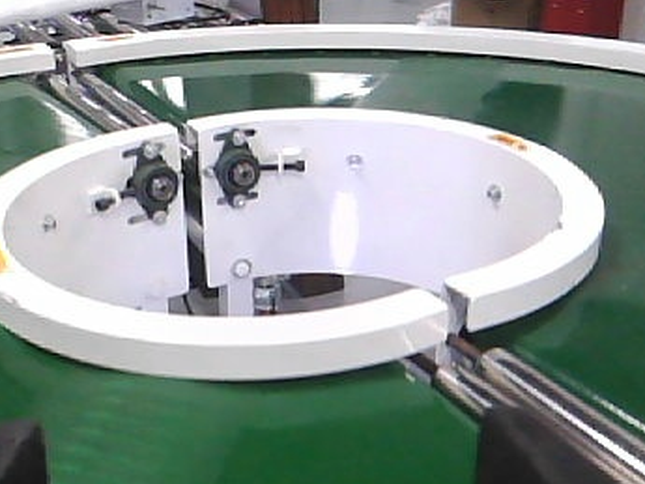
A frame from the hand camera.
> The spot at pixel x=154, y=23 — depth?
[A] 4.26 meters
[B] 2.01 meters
B
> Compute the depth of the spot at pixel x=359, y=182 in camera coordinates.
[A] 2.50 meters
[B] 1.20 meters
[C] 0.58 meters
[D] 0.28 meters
B
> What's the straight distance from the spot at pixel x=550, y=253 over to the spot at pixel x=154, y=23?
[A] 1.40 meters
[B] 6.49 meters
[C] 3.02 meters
A
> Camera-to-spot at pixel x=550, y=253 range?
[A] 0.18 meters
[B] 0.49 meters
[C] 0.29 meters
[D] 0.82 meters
D
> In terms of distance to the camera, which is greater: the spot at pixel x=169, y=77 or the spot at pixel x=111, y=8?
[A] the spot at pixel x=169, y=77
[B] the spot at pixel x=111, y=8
B
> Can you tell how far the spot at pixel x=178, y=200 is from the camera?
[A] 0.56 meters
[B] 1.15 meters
B
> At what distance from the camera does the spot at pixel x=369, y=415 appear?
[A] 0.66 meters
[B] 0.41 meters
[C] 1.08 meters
A
